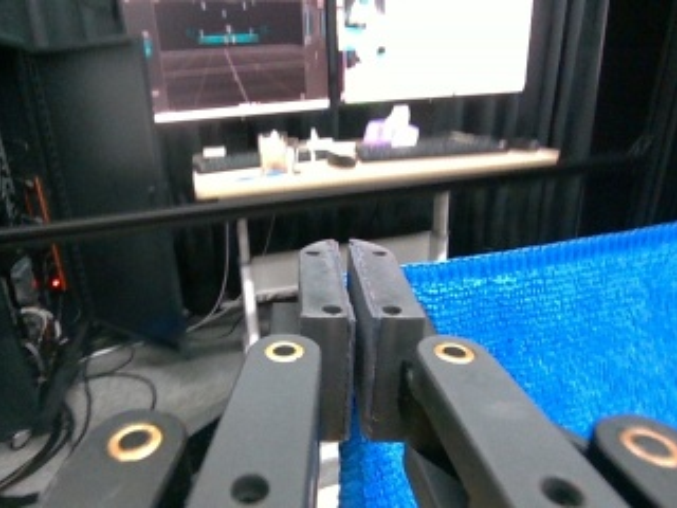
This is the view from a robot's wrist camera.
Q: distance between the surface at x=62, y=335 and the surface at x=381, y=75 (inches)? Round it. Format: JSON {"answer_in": 55}
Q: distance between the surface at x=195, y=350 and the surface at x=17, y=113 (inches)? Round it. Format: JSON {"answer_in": 41}
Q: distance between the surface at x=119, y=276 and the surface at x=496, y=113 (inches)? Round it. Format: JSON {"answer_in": 69}
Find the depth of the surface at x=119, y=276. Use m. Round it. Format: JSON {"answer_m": 1.53}
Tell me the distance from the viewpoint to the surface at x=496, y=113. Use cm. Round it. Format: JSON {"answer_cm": 216}
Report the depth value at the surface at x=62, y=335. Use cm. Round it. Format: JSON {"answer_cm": 153}
